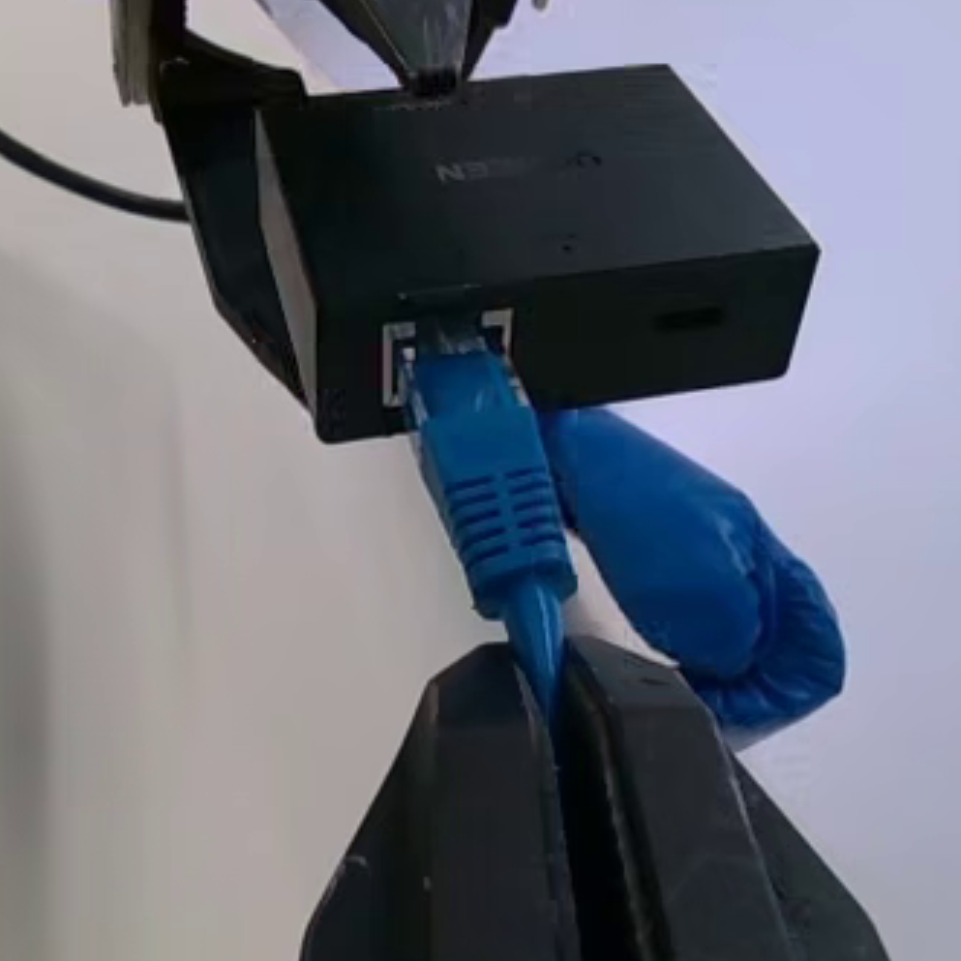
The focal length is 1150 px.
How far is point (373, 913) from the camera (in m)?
0.068
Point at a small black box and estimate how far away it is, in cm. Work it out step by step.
Pixel: (576, 210)
Endpoints: (276, 276), (781, 204)
Apparent size = sqrt((781 - 276)**2 + (276 - 204)**2) = 510 px
Real size ~ 6.5 cm
Distance from the camera = focal length * real size / apparent size = 1150 * 6.5 / 510 = 14.7 cm
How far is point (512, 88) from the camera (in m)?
0.164
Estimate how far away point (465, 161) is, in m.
0.152
